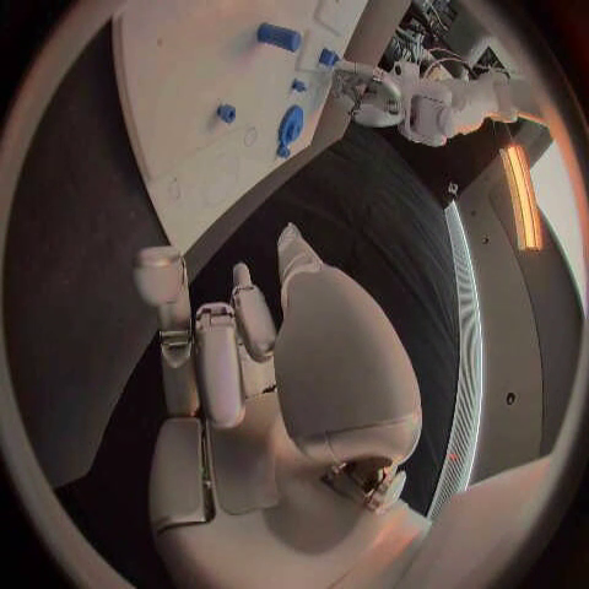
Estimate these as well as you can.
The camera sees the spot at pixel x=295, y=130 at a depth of 23.3 centimeters.
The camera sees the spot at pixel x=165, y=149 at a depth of 9.2 centimeters.
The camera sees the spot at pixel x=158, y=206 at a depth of 12.2 centimeters.
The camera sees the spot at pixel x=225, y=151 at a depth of 15.9 centimeters.
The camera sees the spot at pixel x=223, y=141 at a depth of 14.8 centimeters.
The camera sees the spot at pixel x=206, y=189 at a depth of 17.3 centimeters.
